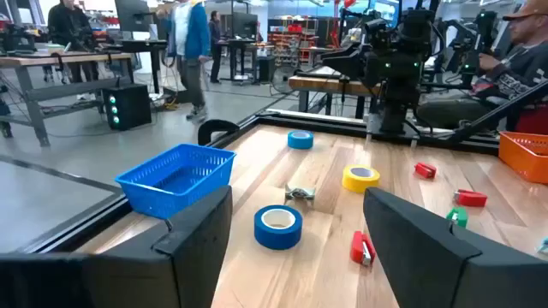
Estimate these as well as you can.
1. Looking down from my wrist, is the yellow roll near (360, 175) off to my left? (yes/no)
no
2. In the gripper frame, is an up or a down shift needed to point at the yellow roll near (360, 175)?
down
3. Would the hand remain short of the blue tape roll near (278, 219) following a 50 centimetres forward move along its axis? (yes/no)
no
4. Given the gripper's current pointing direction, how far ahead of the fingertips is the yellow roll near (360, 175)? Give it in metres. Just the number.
0.36
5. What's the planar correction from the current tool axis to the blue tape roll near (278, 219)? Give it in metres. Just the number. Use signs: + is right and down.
-0.01, 0.14
